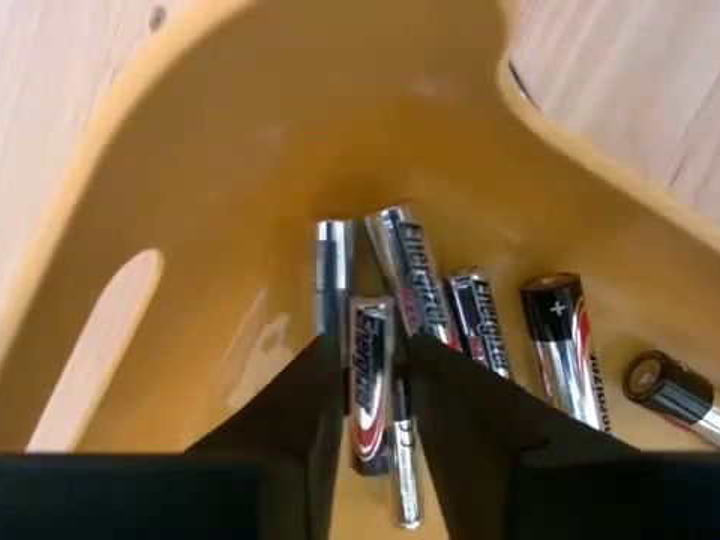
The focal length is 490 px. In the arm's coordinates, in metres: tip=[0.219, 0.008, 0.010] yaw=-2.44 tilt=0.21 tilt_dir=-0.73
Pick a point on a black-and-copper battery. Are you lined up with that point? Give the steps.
Black-and-copper battery: pixel (467, 284)
Going straight down, the gripper lands at: (376, 355)
Gap right in the picture ~ 0.023 m
Gap up in the picture ~ 0.015 m
Picture right, in the arm's axes = (cos(yaw), sin(yaw)) = (cos(-2.44), sin(-2.44)) = (-0.764, -0.645)
Picture up, in the arm's axes = (-sin(yaw), cos(yaw)) = (0.645, -0.764)
Move = gap right * picture right + gap up * picture up = 0.023 * (-0.764, -0.645) + 0.015 * (0.645, -0.764) = (-0.008, -0.026) m
Goal = tip + move = (0.219, 0.008) + (-0.008, -0.026) = (0.211, -0.018) m
Length of the move = sqrt((-0.008)**2 + (-0.026)**2) = 0.027 m
Lined up (within 0.02 m)? 0.027 >= 0.02, so no
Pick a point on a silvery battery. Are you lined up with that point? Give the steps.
Silvery battery: pixel (396, 233)
Going straight down, the gripper lands at: (376, 355)
Gap right in the picture ~ 0.005 m
Gap up in the picture ~ 0.027 m
Picture right, in the arm's axes = (cos(yaw), sin(yaw)) = (cos(-2.44), sin(-2.44)) = (-0.764, -0.645)
Picture up, in the arm's axes = (-sin(yaw), cos(yaw)) = (0.645, -0.764)
Move = gap right * picture right + gap up * picture up = 0.005 * (-0.764, -0.645) + 0.027 * (0.645, -0.764) = (0.014, -0.024) m
Goal = tip + move = (0.219, 0.008) + (0.014, -0.024) = (0.233, -0.016) m
Length of the move = sqrt(0.014**2 + (-0.024)**2) = 0.028 m
Lined up (within 0.02 m)? 0.028 >= 0.02, so no
